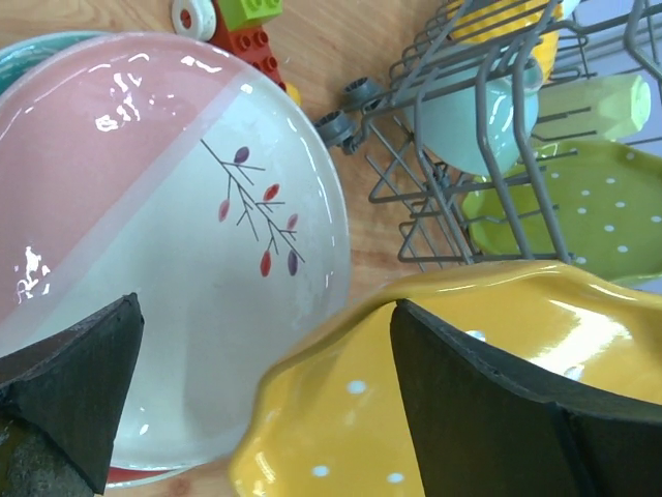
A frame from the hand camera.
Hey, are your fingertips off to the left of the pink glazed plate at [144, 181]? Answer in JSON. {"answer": false}
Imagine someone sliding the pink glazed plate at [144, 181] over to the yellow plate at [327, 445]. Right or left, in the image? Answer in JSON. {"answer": "right"}
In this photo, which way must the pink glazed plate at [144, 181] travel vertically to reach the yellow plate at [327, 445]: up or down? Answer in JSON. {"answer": "down"}
